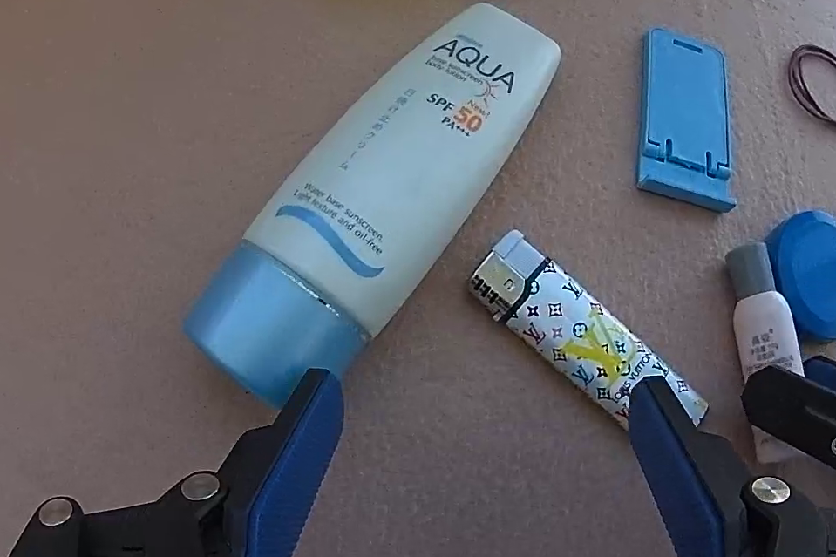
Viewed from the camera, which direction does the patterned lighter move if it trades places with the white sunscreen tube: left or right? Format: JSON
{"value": "left"}
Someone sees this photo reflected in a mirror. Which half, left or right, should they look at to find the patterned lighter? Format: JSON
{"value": "left"}
